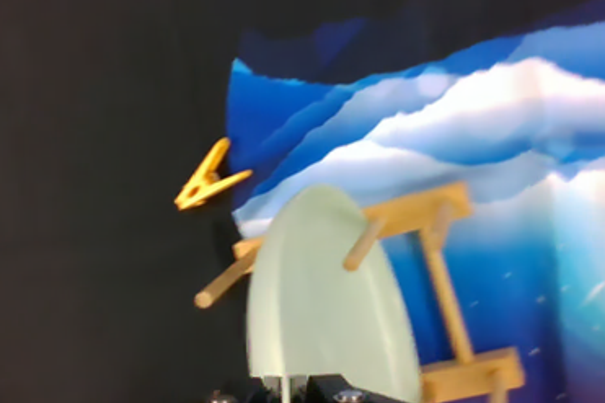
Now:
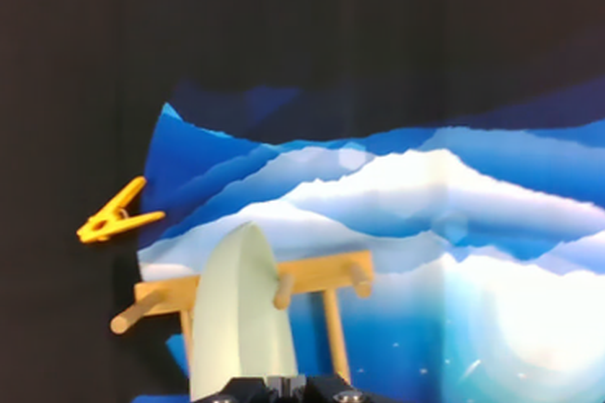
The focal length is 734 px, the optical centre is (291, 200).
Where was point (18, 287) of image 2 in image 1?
[137, 256]
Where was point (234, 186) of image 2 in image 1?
[314, 134]
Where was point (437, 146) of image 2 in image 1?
[527, 54]
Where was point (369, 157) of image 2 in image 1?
[451, 80]
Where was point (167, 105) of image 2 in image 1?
[236, 62]
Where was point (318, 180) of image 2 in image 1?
[400, 113]
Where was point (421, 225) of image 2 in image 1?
[520, 146]
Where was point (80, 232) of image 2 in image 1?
[177, 200]
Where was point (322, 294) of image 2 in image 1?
[418, 233]
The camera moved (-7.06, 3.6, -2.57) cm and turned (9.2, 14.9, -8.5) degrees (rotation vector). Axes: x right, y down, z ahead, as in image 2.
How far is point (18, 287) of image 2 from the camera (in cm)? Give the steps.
Same point in image 1: (137, 256)
Lens distortion: small
With the camera's turn undone = (137, 256) rotated by (-9.2, -14.9, 8.5) degrees = (-103, 347)
Disparity in x = -103 - 18 = -121 px
Pixels from centre = -103 - 291 = -394 px
Depth = (focal length × move right - pixels from centre × move ahead) / disparity = (734 × (-7.06) - (-394) × (-2.57)) / (-121) = (-5182.04 - 1012.58) / (-121) = -6194.62 / (-121) = 51.2 cm
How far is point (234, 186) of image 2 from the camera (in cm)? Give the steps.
Same point in image 1: (314, 134)
Lens distortion: small
With the camera's turn undone = (314, 134) rotated by (-9.2, -14.9, 8.5) degrees = (121, 242)
Disparity in x = 121 - 234 = -113 px
Pixels from centre = 121 - 291 = -170 px
Depth = (focal length × move right - pixels from centre × move ahead) / disparity = (734 × (-7.06) - (-170) × (-2.57)) / (-113) = (-5182.04 - 436.9) / (-113) = -5618.94 / (-113) = 49.7 cm
